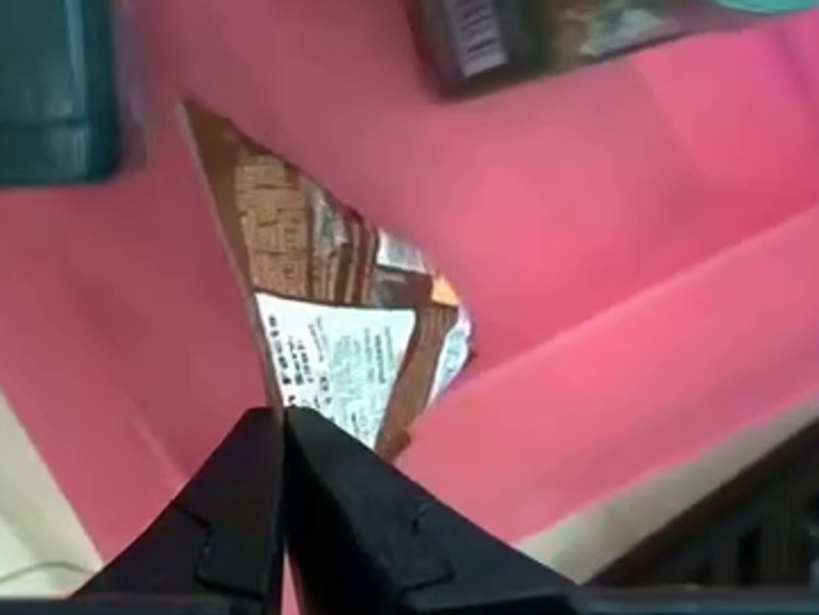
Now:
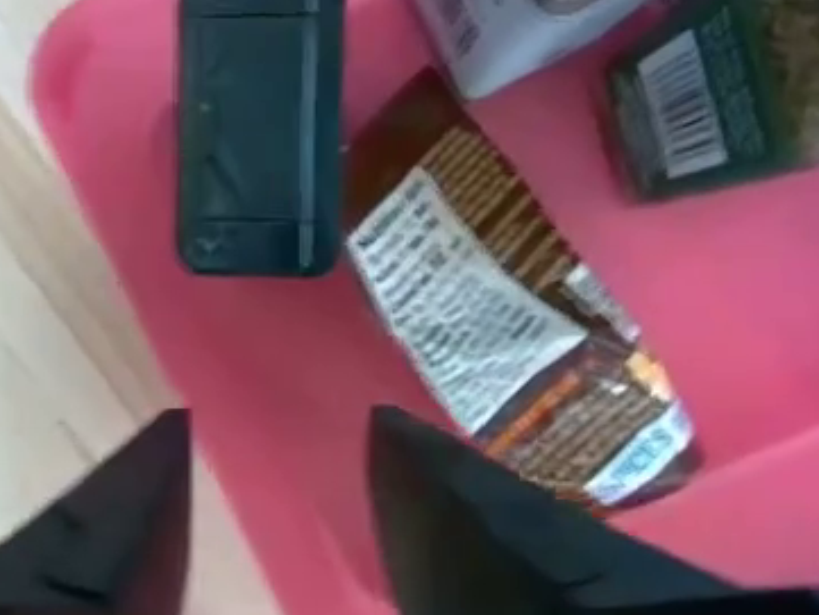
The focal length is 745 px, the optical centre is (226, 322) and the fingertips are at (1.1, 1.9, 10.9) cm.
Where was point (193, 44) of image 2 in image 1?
out of view
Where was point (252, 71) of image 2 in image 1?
out of view
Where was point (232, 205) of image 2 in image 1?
[2, 110]
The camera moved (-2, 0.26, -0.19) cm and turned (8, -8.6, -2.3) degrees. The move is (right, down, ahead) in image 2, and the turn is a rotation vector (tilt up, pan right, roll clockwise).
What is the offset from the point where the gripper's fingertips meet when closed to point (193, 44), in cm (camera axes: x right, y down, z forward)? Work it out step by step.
Same point in image 1: out of view, so can't triangulate
Depth by eye ≈ 13.5 cm
Right of the camera = (x - centre x) × depth / focal length = (193 - 226) × 13.5 / 745 = -0.6 cm
Down from the camera = (y - centre y) × depth / focal length = (44 - 322) × 13.5 / 745 = -5.0 cm
Offset = (right, down, depth) - fingertips = (-0.6, -5.0, 13.5) - (1.1, 1.9, 10.9) = (-1.7, -6.9, 2.6) cm
Would closing now pinch that exact spot? no
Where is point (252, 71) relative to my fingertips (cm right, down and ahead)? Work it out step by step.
Same point in image 1: out of view, so can't triangulate
Depth by eye ≈ 13.3 cm
Right of the camera = (x - centre x) × depth / focal length = (252 - 226) × 13.3 / 745 = 0.5 cm
Down from the camera = (y - centre y) × depth / focal length = (71 - 322) × 13.3 / 745 = -4.5 cm
Offset = (right, down, depth) - fingertips = (0.5, -4.5, 13.3) - (1.1, 1.9, 10.9) = (-0.6, -6.4, 2.4) cm
Would closing now pinch that exact spot? no
